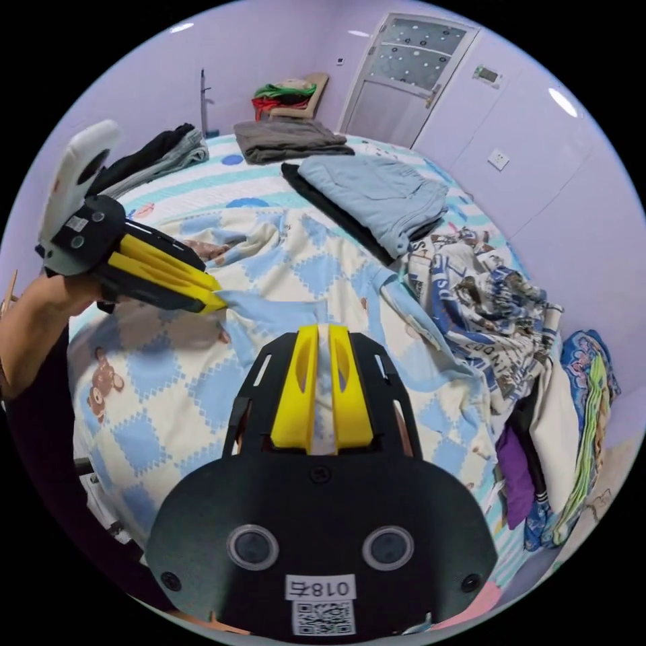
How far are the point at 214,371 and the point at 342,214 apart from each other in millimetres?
330

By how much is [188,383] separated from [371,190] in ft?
1.482

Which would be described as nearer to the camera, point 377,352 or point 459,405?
point 377,352

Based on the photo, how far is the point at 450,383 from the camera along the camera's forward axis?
0.254 metres

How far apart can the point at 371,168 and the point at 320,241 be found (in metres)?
0.305

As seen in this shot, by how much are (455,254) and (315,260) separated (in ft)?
0.733

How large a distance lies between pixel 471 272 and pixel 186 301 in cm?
37.4

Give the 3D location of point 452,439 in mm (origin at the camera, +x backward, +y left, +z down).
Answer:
(-223, -202, 168)

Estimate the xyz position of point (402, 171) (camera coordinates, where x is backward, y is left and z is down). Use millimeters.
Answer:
(-389, -222, -441)

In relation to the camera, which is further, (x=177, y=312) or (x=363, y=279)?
(x=363, y=279)

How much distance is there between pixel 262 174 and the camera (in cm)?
34.4

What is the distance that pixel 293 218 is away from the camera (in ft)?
0.944

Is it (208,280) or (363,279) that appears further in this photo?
(363,279)

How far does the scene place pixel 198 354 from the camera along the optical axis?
19.0cm

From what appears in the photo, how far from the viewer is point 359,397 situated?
74mm

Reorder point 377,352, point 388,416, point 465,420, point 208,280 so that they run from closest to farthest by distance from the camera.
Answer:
point 388,416 < point 377,352 < point 208,280 < point 465,420

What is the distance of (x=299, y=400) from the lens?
0.073 metres

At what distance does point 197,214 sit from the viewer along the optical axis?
0.848ft

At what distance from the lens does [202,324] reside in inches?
7.95

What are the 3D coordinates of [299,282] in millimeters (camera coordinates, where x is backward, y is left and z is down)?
(-256, 31, -66)

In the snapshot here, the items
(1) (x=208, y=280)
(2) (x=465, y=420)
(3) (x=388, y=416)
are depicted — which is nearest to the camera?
(3) (x=388, y=416)

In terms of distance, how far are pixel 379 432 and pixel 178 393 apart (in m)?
0.211

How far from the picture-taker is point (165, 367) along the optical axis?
17.2cm
